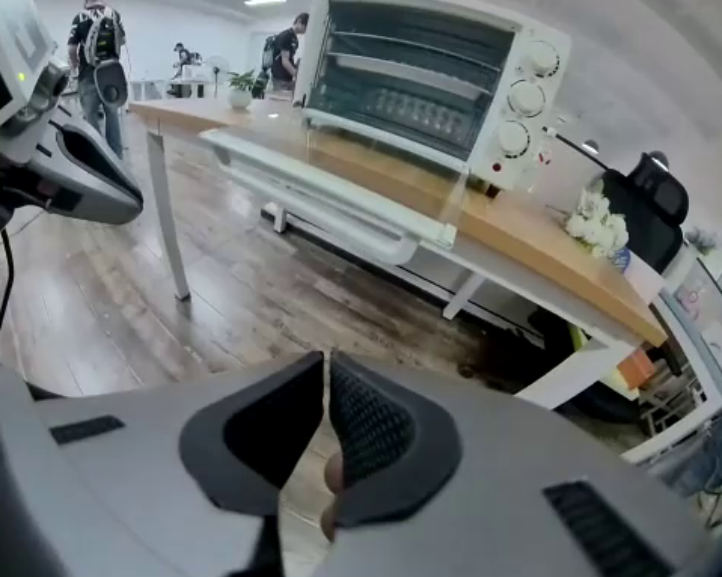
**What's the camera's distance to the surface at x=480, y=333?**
126.7 cm

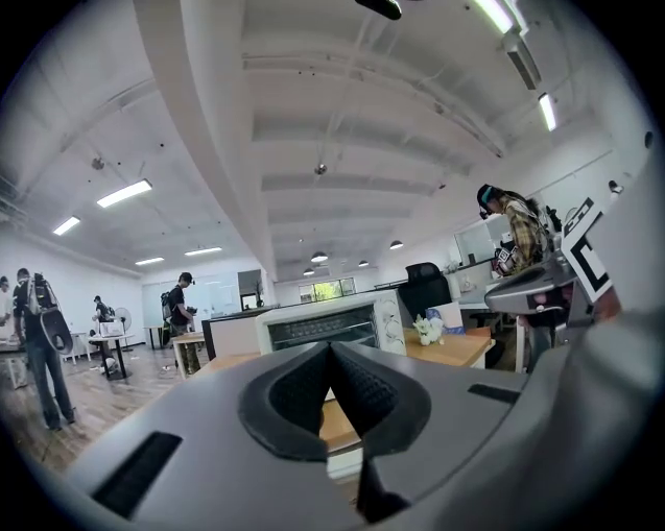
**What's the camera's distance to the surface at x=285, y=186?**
323.4 cm

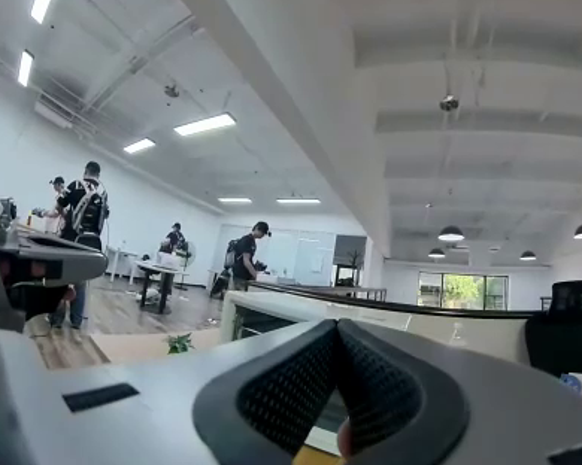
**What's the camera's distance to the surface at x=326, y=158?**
196.1 cm

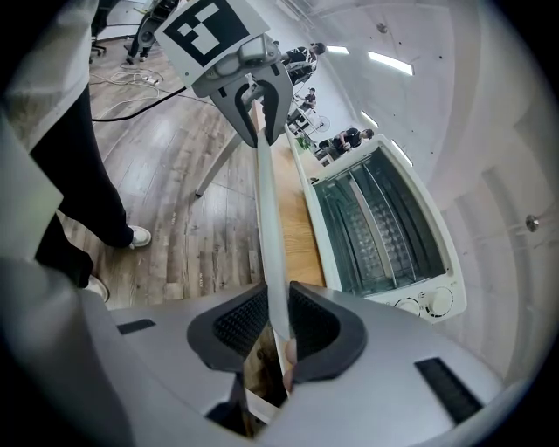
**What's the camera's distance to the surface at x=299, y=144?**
44.8 cm

